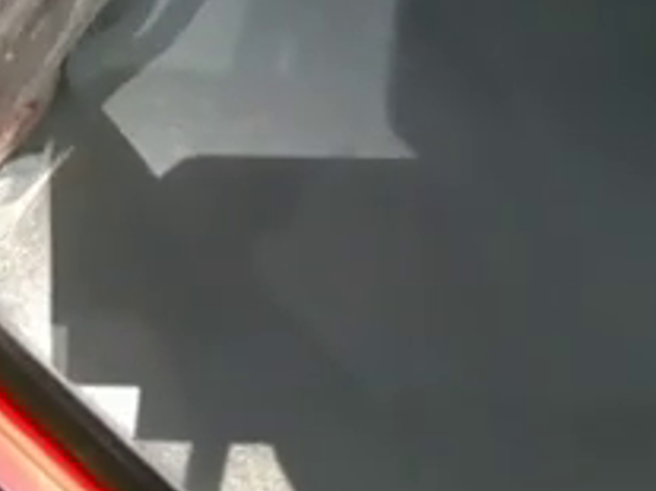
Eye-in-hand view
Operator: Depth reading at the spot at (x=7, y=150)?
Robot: Approximately 0.161 m.
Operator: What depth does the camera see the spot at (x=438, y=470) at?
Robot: 0.167 m, roughly.
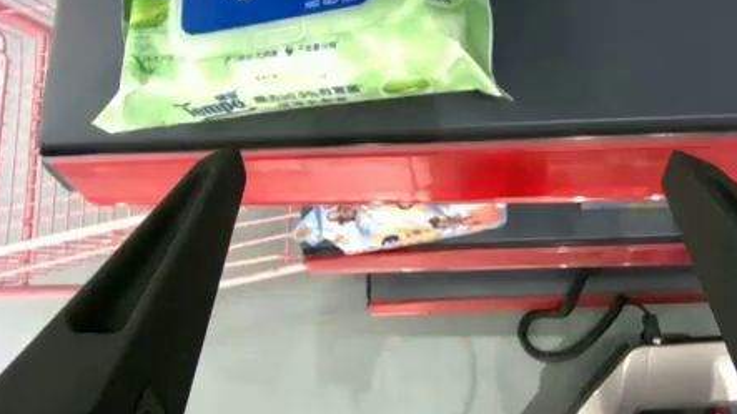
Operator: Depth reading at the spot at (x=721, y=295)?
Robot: Approximately 0.099 m.
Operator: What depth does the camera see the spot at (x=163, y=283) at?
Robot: 0.091 m, roughly.
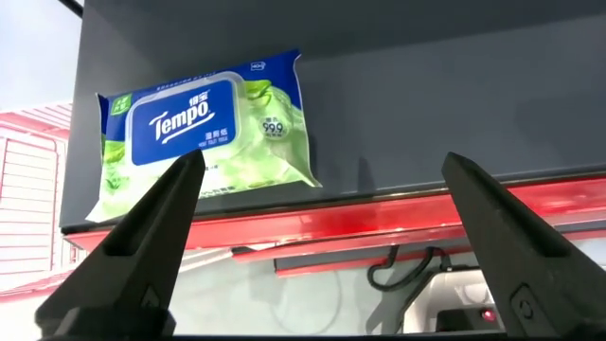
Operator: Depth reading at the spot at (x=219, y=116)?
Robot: Approximately 0.241 m.
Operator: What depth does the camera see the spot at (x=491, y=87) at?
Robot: 0.263 m, roughly.
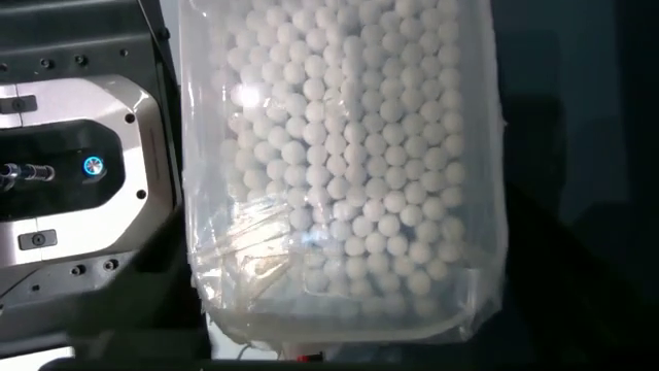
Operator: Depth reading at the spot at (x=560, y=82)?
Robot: Approximately 0.141 m.
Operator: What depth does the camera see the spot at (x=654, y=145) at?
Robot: 0.137 m, roughly.
